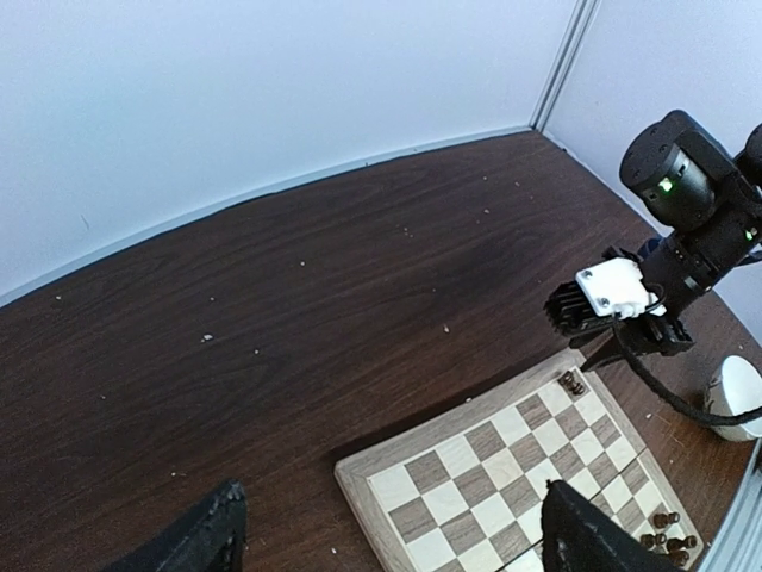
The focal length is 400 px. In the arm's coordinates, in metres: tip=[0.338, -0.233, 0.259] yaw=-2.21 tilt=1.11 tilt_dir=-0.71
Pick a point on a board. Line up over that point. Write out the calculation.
Board: pixel (445, 497)
Going straight down, the gripper lands at: (350, 552)
Offset right in the image ≈ 0.075 m
Offset up in the image ≈ 0.045 m
Image right, in the arm's axes = (cos(yaw), sin(yaw)) = (cos(-2.21), sin(-2.21)) = (-0.597, -0.803)
Image up, in the arm's axes = (-sin(yaw), cos(yaw)) = (0.803, -0.597)
Move = offset right · image right + offset up · image up = 0.075 · (-0.597, -0.803) + 0.045 · (0.803, -0.597) = (-0.009, -0.087) m
Goal = tip + move = (0.338, -0.233) + (-0.009, -0.087) = (0.329, -0.320) m
Distance to move = √((-0.009)² + (-0.087)²) = 0.087 m
Lined up before moving (within 0.02 m)? 0.087 ≥ 0.02, so no
